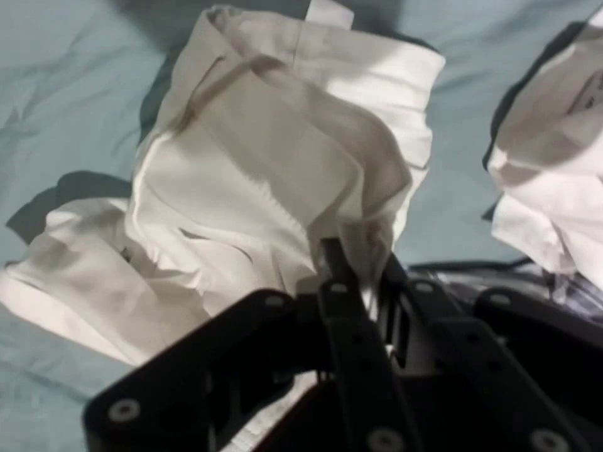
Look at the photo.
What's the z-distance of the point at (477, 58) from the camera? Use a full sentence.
The depth of the point at (477, 58) is 0.297 metres.

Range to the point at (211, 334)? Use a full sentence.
The depth of the point at (211, 334) is 0.106 metres.

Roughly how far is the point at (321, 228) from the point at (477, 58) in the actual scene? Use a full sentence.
The real-world distance between the point at (321, 228) and the point at (477, 58) is approximately 0.192 metres.

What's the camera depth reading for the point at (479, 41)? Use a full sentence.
The photo places the point at (479, 41) at a depth of 0.291 metres.

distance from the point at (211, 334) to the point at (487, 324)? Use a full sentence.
The point at (211, 334) and the point at (487, 324) sit about 0.069 metres from each other.

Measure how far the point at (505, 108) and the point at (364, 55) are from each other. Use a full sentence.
From the point at (505, 108) to the point at (364, 55) it is 0.106 metres.

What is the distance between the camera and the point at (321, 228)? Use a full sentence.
The point at (321, 228) lies at roughly 0.173 metres from the camera.

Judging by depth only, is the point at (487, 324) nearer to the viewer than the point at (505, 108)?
yes

